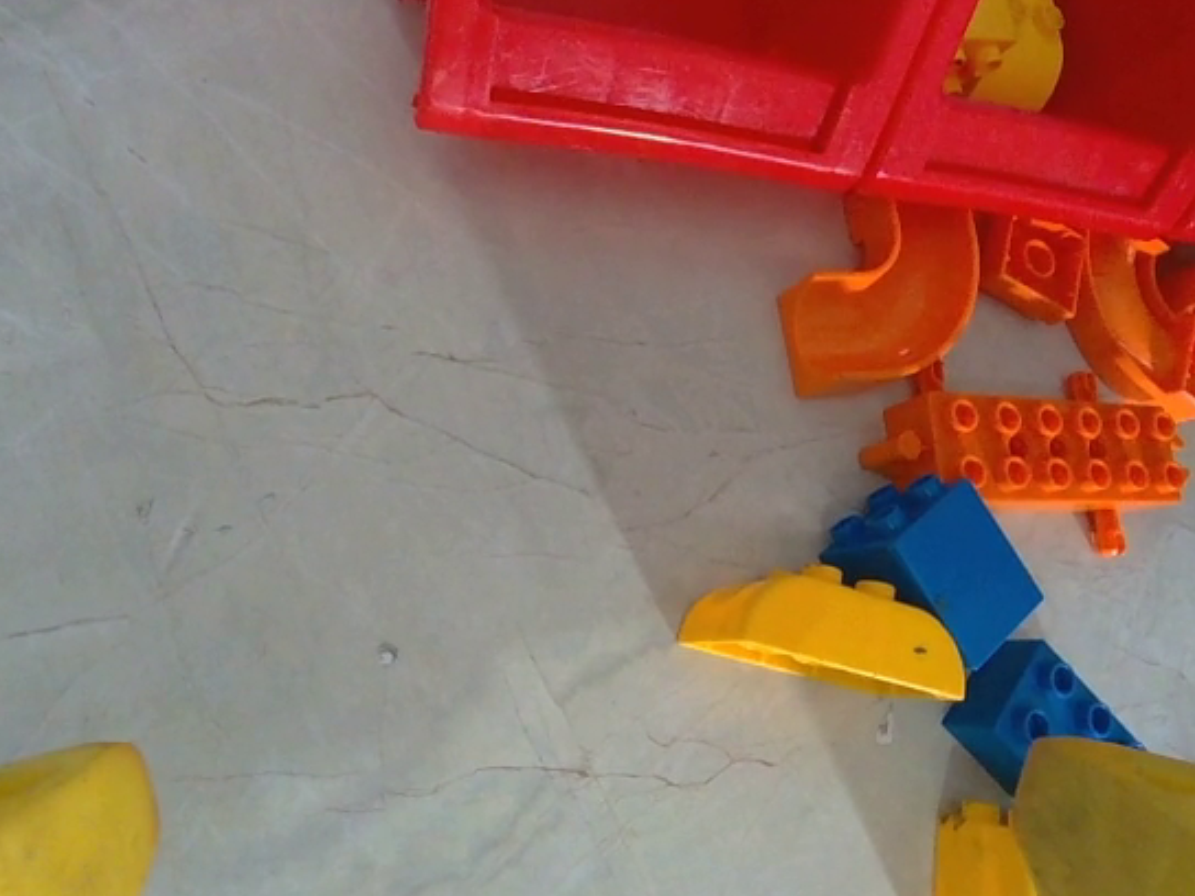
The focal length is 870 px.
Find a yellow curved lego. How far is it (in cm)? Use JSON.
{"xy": [800, 624], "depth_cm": 19.6}
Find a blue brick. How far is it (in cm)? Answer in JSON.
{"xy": [928, 539], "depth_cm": 21.4}
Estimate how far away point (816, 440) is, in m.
0.247
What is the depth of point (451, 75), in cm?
18.8
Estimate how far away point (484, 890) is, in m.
0.190
